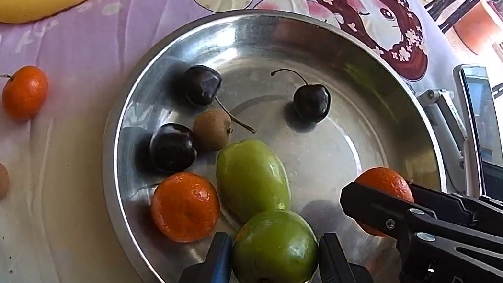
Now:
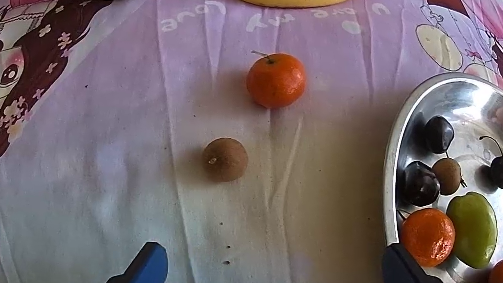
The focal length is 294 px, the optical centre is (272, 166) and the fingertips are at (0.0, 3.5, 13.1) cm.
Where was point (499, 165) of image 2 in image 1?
[302, 97]
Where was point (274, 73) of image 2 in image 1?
[12, 89]
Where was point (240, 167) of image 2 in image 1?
[1, 183]
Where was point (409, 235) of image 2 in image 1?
[156, 209]
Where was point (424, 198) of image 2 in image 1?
[177, 162]
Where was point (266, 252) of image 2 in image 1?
[35, 254]
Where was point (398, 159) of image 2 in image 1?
[143, 129]
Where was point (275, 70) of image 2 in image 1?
[12, 86]
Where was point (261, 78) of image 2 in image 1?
[6, 98]
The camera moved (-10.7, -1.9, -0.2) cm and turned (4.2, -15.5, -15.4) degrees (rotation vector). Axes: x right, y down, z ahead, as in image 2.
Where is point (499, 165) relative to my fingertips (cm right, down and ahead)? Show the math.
Same point in image 1: (302, 97)
Lens distortion: too large to triangulate
Estimated depth ≈ 19.4 cm
Right of the camera ≈ 19.1 cm
Down from the camera ≈ -0.1 cm
Offset = (right, down, depth) − fingertips = (19.1, -0.1, 19.4) − (0.0, 3.5, 13.1) = (19.1, -3.6, 6.3) cm
Would closing now pinch that exact spot? no
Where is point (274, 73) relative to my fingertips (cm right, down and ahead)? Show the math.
Same point in image 1: (12, 89)
Lens distortion: too large to triangulate
Estimated depth ≈ 17.0 cm
Right of the camera ≈ 0.1 cm
Down from the camera ≈ -5.6 cm
Offset = (right, down, depth) − fingertips = (0.1, -5.6, 17.0) − (0.0, 3.5, 13.1) = (0.1, -9.1, 3.9) cm
Would closing now pinch that exact spot? no
